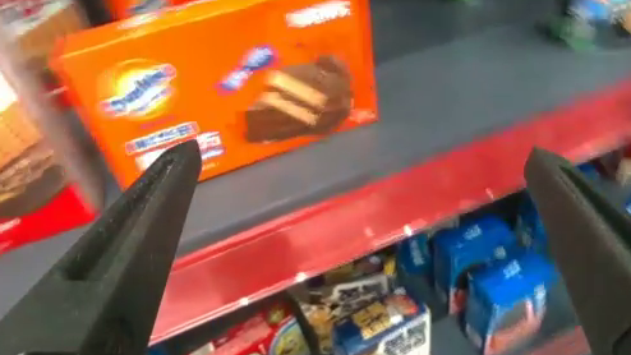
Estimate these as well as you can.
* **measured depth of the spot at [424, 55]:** 369 mm
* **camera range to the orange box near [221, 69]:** 229 mm
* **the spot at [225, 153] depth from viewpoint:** 257 mm
